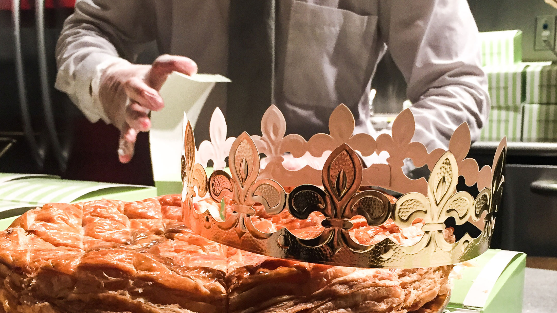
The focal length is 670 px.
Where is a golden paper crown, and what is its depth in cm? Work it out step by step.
Location: (341, 193)
Endpoints: (182, 178), (497, 203)
Apparent size = √((497 - 182)² + (203 - 178)²) = 316 px
True size ≈ 18.1 cm
Distance = focal length × true size / apparent size = 670 × 18.1 / 316 = 38.4 cm
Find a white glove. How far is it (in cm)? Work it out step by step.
Location: (136, 95)
Endpoints: (118, 158), (164, 55)
Apparent size = √((164 - 118)² + (158 - 55)²) = 113 px
True size ≈ 13.7 cm
Distance = focal length × true size / apparent size = 670 × 13.7 / 113 = 81.2 cm
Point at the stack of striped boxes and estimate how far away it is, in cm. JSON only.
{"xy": [527, 93], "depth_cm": 92.4}
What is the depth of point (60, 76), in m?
0.866
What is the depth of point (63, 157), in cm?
90.3
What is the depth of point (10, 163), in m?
0.932
